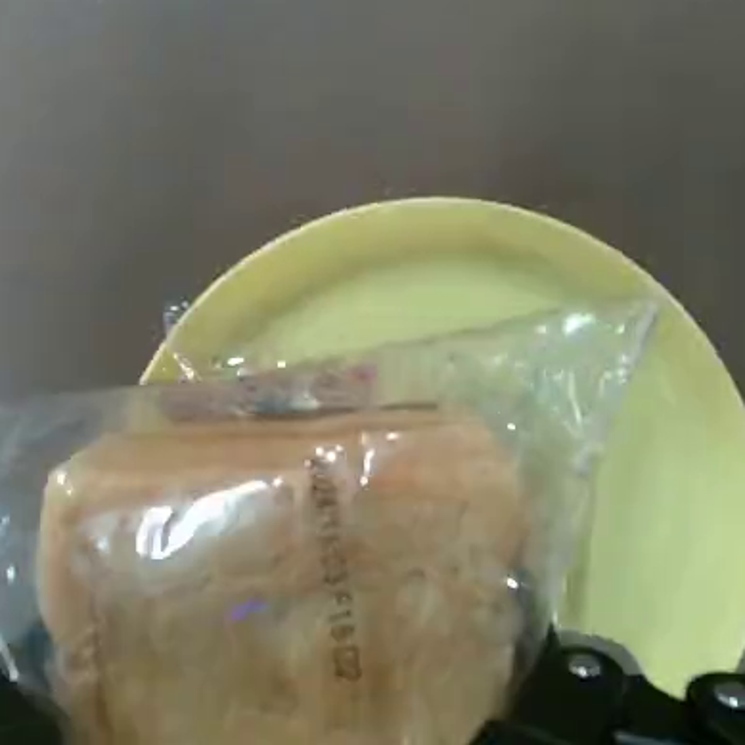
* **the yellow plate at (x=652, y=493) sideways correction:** 9.8 centimeters to the right.
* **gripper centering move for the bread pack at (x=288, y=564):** 0.1 centimeters to the left, then 1.9 centimeters up.
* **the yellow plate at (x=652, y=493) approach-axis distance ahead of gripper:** 6.8 centimeters.
